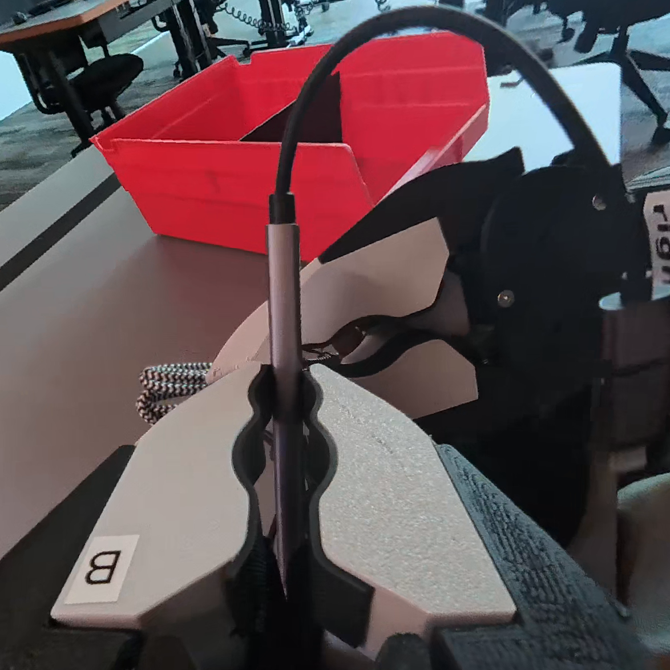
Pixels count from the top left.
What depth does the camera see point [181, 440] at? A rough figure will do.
About 9 cm.
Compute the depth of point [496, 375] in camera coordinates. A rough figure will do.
About 17 cm.
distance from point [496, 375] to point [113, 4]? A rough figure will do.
About 259 cm.
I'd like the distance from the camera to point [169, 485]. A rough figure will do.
About 8 cm.
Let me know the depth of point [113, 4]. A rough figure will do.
About 210 cm.
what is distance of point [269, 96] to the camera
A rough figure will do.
About 55 cm.
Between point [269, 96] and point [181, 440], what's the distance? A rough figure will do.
About 54 cm.
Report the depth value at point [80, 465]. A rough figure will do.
About 28 cm.
